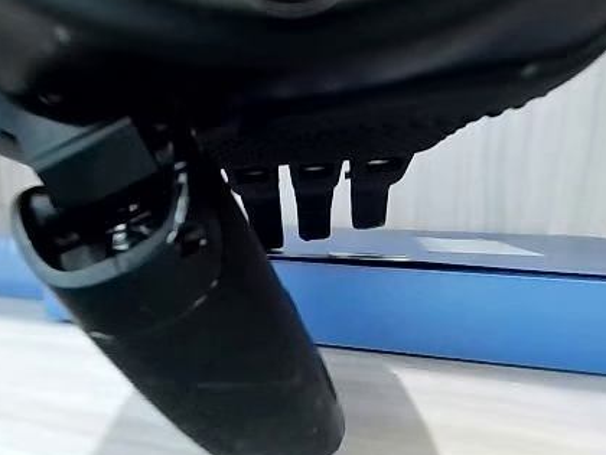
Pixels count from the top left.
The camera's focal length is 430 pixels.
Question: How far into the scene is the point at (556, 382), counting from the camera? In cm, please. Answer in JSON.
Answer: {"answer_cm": 17}

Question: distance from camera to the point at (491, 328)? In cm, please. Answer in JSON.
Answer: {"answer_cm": 16}

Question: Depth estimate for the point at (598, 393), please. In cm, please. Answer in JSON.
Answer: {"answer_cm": 15}

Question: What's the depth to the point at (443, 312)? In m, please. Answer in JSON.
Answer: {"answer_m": 0.16}

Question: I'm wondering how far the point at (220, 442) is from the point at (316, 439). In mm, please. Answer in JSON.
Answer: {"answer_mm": 21}

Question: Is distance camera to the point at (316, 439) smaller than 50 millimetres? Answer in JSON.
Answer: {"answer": false}

